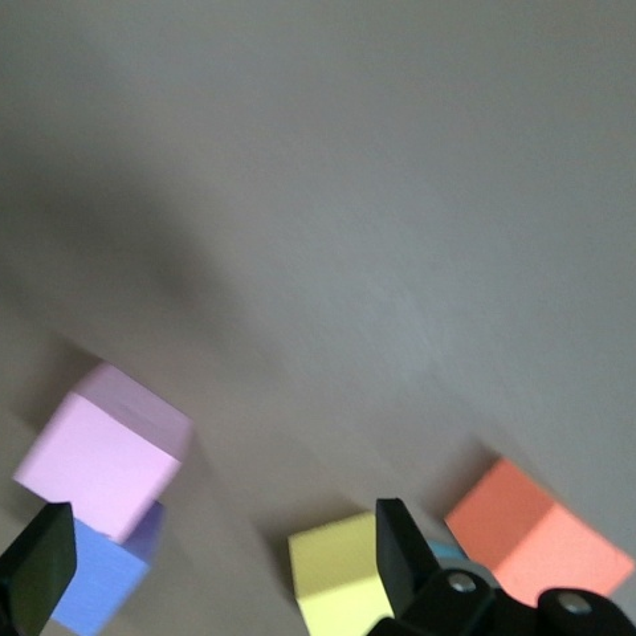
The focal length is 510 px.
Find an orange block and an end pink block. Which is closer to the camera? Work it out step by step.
Orange block: pixel (509, 524), depth ≈ 29.0 cm
End pink block: pixel (114, 443), depth ≈ 25.7 cm
Compare the depths: 25.7 < 29.0
Closer: end pink block
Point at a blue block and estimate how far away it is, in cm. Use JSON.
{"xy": [111, 569], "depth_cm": 26.9}
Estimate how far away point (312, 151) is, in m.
0.292
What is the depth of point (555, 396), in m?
0.325
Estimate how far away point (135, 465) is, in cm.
26.0
